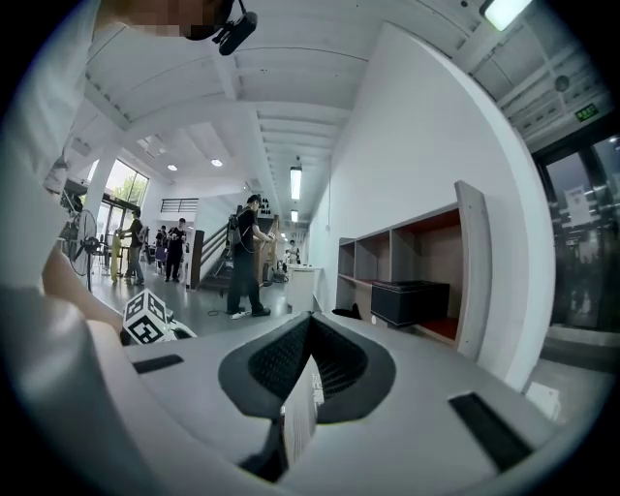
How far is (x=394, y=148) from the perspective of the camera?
0.63m

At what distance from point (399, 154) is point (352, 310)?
1.04 m

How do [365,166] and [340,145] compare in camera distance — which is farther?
[340,145]

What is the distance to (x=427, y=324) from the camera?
0.963 ft

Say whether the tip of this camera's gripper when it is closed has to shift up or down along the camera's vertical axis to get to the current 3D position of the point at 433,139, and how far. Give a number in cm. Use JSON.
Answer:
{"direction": "up", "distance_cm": 42.8}

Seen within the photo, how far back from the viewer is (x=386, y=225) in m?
0.73

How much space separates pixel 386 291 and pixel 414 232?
0.875 feet

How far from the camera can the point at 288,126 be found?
1741mm

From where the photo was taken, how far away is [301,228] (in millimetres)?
4462

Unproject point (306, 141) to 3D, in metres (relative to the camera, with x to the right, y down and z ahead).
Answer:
(-0.105, -1.580, 2.042)

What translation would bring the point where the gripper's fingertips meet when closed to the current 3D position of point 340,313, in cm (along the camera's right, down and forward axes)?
(20.5, 46.5, 88.2)

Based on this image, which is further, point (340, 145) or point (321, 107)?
point (340, 145)

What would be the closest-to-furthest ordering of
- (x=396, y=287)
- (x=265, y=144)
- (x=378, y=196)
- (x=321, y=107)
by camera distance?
(x=396, y=287) → (x=378, y=196) → (x=321, y=107) → (x=265, y=144)

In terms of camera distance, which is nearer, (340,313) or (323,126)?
(340,313)

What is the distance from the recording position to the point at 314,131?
5.957 ft

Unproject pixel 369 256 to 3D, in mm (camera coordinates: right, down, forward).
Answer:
(311, 79, 775)

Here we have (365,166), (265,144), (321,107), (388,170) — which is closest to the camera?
(388,170)

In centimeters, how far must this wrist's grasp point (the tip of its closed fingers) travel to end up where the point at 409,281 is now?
47.4

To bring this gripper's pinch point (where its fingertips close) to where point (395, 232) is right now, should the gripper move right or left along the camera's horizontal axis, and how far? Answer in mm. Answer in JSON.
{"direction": "right", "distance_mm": 293}

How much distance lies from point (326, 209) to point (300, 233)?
2204 mm

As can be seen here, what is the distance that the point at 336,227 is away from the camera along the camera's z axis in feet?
5.66

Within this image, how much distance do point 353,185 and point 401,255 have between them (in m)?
0.97

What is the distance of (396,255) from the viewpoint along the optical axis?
0.46 meters

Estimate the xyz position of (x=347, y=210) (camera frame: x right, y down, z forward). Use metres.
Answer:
(0.329, -0.303, 1.375)

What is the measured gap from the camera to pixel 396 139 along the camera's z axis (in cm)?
60.0

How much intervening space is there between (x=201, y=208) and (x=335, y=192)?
311.2 centimetres

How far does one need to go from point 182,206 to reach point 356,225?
5808 mm
